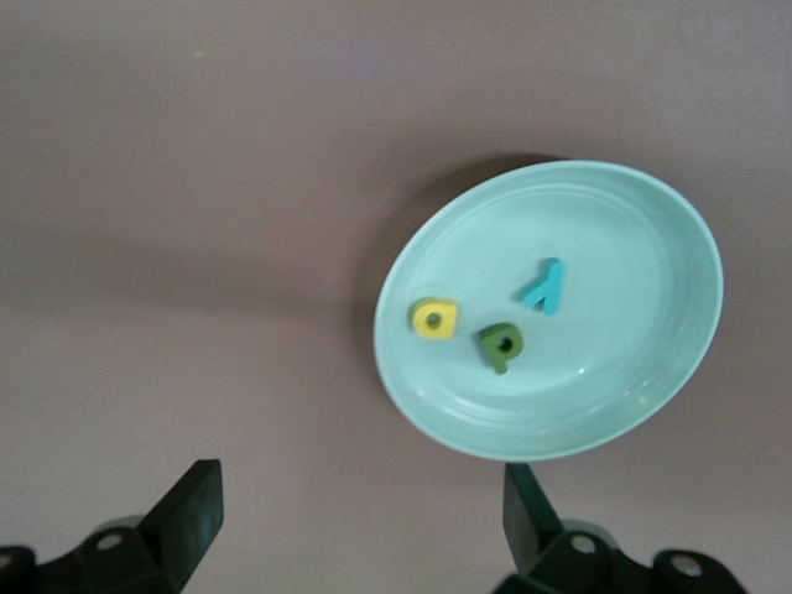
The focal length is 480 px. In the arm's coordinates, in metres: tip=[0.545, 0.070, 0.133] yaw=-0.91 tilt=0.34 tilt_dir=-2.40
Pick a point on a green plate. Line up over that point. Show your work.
Green plate: pixel (620, 236)
Where the gripper would land: (371, 295)
Gap right in the image ~ 0.141 m
Gap up in the image ~ 0.038 m
Image right, in the arm's axes = (cos(yaw), sin(yaw)) = (cos(-0.91), sin(-0.91)) = (0.614, -0.790)
Image up, in the arm's axes = (-sin(yaw), cos(yaw)) = (0.790, 0.614)
Move = gap right * image right + gap up * image up = 0.141 * (0.614, -0.790) + 0.038 * (0.790, 0.614) = (0.117, -0.088) m
New position = tip + move = (0.545, 0.070) + (0.117, -0.088) = (0.662, -0.018) m
Length of the move = sqrt(0.117**2 + (-0.088)**2) = 0.146 m
Already lined up (within 0.02 m)? 0.146 >= 0.02, so no
